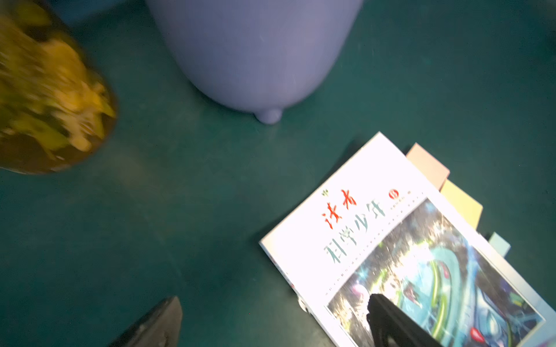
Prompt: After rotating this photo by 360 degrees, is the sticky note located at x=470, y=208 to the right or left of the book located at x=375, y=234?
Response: right

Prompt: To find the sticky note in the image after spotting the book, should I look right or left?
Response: right

